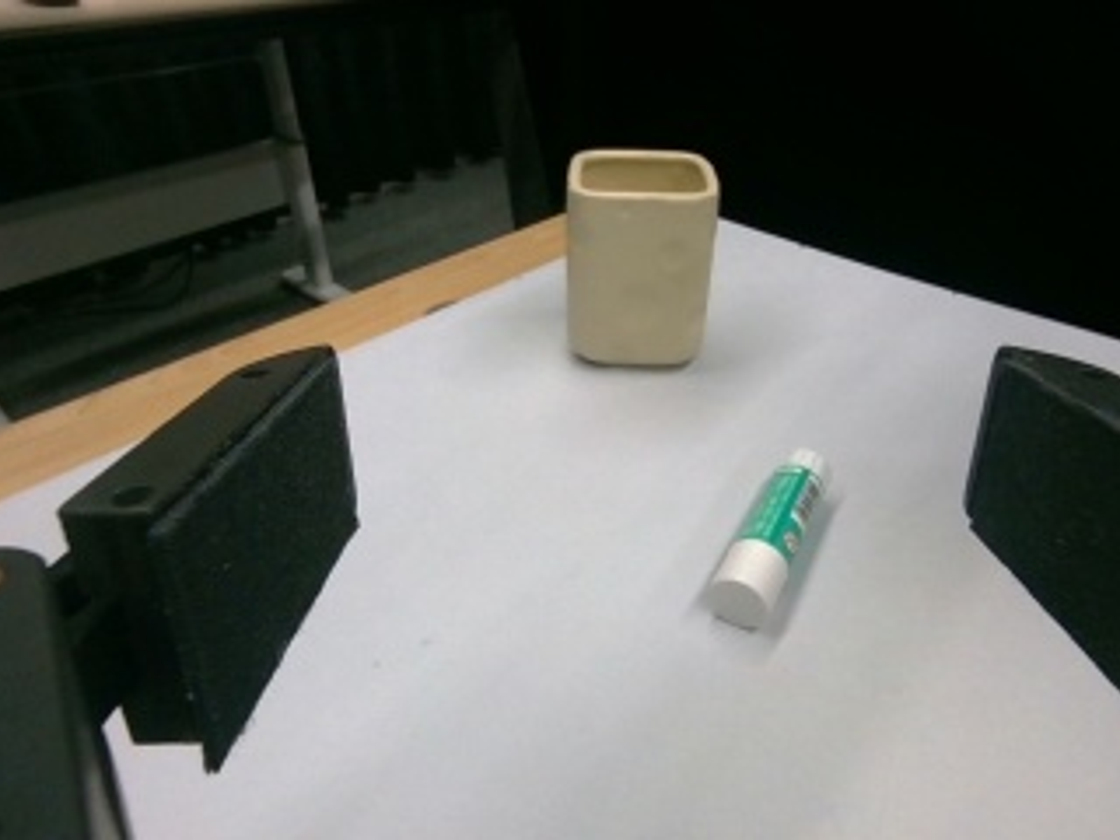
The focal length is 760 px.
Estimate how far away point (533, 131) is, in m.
1.528
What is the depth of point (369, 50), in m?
2.229
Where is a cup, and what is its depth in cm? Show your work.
Position in the image: (628, 295)
Opposite edges: (644, 152), (644, 365)
Size in pixels = 365 - 152 = 213 px
Physical size ≈ 12.8 cm
Depth = focal length · physical size / size in pixels = 760 · 12.8 / 213 = 45.7 cm
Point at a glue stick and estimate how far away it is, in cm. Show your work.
Position in the image: (747, 586)
Opposite edges: (745, 524), (795, 549)
Size in pixels = √((795 - 745)² + (549 - 524)²) = 56 px
Physical size ≈ 2.2 cm
Depth = focal length · physical size / size in pixels = 760 · 2.2 / 56 = 29.9 cm
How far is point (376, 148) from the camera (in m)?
2.380
